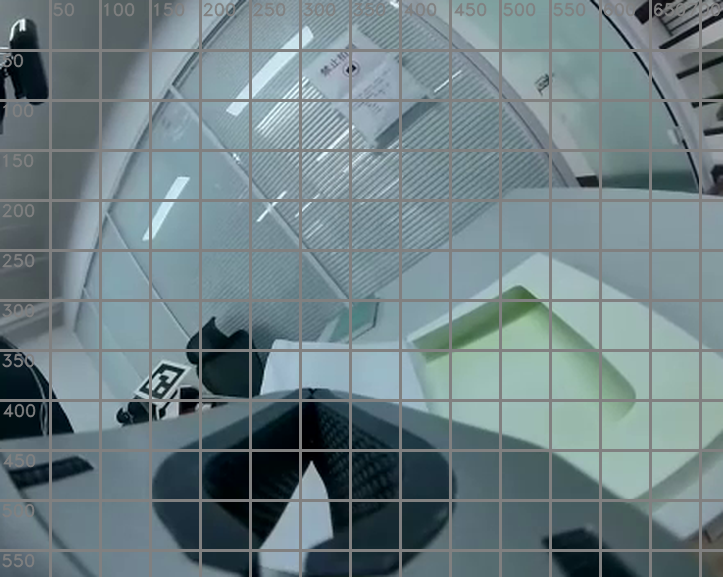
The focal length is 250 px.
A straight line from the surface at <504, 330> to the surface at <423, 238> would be 74.9 cm long.
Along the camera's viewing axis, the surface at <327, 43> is 80.7 cm out.
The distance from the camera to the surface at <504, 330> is 35.6 cm.
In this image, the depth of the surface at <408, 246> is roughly 107.2 cm.
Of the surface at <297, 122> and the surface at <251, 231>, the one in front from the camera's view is the surface at <297, 122>.
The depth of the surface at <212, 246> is 120.7 cm.
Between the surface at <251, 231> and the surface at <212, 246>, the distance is 28.5 cm.
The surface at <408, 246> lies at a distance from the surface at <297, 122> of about 74.9 cm.
